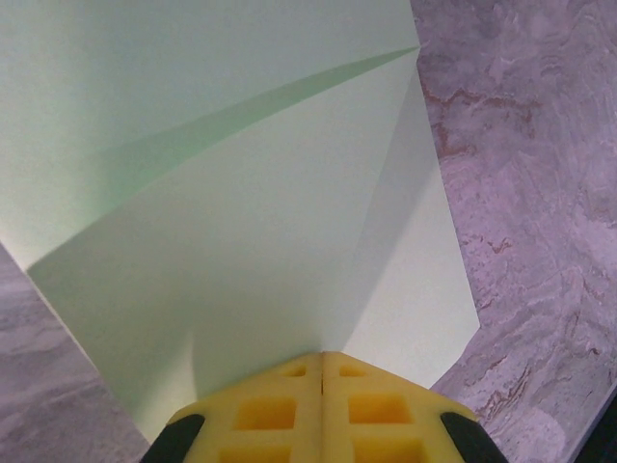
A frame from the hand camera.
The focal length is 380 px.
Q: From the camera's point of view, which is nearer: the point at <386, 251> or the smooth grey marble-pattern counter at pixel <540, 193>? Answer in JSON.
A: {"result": "point at <386, 251>"}
